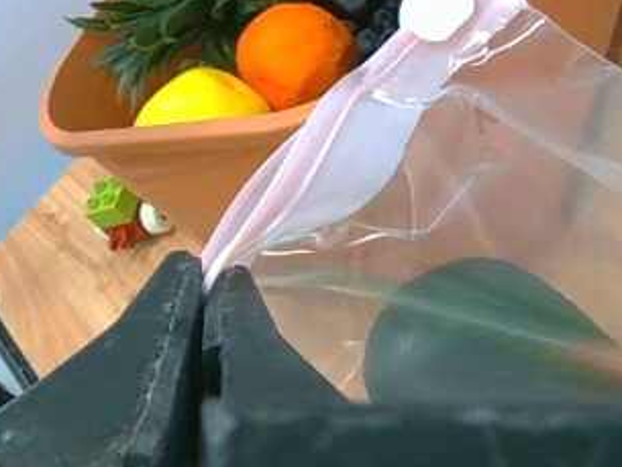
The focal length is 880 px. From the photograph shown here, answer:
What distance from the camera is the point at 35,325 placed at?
0.664 meters

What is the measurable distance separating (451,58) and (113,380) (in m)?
0.124

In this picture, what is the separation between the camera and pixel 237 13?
1.682 ft

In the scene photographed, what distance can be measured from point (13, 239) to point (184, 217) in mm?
347

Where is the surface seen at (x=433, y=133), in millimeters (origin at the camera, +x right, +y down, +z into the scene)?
(24, -20, 178)

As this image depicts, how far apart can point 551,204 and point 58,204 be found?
2.071ft

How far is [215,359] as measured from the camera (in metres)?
0.100

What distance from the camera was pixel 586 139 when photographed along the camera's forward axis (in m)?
0.194

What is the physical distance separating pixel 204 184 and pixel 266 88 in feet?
0.280

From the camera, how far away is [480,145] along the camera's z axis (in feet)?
0.601

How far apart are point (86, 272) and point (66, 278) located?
0.021 meters

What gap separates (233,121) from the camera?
1.193 feet

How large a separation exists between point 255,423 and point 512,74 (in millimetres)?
169

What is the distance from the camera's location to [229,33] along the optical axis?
51.7cm

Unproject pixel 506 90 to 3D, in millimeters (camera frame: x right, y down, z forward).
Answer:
(42, -31, 191)

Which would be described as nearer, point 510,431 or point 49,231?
point 510,431

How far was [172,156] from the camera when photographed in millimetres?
405

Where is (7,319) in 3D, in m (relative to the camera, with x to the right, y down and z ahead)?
(-0.244, 0.068, 0.691)

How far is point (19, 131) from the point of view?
31.58 inches
